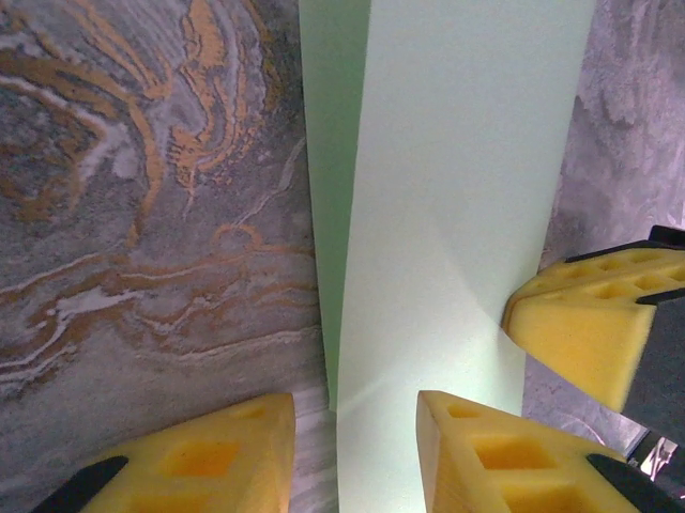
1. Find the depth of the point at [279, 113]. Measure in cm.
That's 7.6 centimeters.
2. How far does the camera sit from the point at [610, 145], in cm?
It's roughly 17.0 centimeters from the lens.
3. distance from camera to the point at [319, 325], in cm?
Roughly 9.5 centimeters.
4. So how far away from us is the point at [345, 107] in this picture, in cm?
It's 8.3 centimeters away.
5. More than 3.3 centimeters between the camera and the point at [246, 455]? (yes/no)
yes
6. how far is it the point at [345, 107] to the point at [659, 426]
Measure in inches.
Best guess: 5.1 inches.
